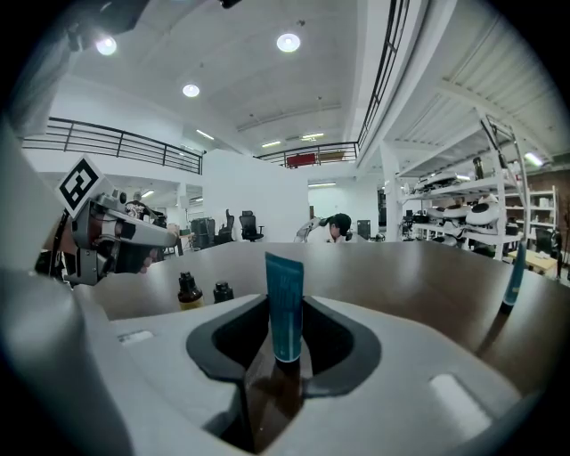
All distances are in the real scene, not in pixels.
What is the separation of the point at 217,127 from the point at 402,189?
24.116 ft

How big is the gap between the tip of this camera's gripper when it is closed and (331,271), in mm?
259

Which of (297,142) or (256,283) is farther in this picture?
(297,142)

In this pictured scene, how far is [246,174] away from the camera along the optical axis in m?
3.823

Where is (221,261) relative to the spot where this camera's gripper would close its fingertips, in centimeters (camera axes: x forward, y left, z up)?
(33.6, 22.4, -5.3)

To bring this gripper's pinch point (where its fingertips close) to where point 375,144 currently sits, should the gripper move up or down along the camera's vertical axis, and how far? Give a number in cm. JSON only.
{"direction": "up", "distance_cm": 196.3}

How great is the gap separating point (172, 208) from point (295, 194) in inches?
284.64

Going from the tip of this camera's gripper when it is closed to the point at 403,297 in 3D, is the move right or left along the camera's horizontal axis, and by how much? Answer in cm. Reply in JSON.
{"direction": "right", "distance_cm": 20.5}

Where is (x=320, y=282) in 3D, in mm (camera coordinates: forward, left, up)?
(273, -71, -109)

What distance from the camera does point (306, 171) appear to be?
15.489 ft

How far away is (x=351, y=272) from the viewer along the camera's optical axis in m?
0.306

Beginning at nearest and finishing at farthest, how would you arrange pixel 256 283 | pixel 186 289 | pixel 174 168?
pixel 186 289 < pixel 256 283 < pixel 174 168

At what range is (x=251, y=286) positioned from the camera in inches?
10.66

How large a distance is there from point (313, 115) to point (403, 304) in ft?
25.526

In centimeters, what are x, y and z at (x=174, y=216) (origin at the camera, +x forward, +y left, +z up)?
(628.3, 634.4, 82.4)

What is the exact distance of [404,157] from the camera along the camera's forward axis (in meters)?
2.871

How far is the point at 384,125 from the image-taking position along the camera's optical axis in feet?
5.662

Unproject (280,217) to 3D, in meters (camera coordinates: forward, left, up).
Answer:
(3.774, 0.165, 0.385)

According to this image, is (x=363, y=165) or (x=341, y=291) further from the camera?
(x=363, y=165)

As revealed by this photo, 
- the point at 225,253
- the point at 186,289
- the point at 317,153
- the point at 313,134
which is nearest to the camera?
the point at 186,289

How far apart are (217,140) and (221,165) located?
2.804 meters

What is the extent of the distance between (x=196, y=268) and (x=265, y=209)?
3.549 meters

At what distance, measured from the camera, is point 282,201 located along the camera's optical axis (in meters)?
3.720

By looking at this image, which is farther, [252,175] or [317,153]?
[317,153]

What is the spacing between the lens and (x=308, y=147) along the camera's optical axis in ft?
15.534

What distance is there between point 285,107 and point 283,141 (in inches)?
89.09

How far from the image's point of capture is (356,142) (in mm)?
4155
